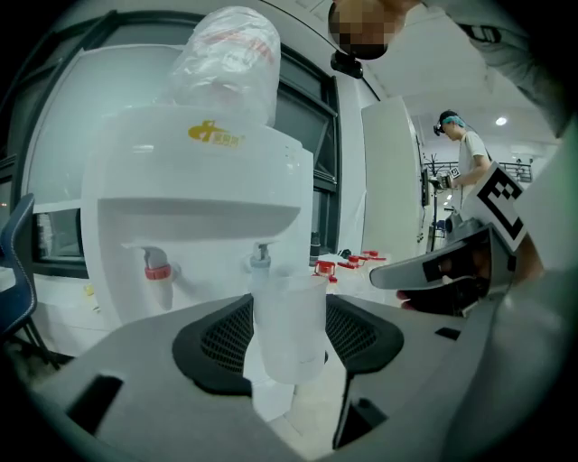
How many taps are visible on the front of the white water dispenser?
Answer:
There are two taps visible on the front of the water dispenser.
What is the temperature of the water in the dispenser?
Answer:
The temperature of the water cannot be determined from the photo.
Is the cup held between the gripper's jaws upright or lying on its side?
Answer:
The cup between the gripper's jaws is upright.
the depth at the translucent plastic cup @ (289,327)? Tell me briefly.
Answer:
Maybe 3.2 inches.
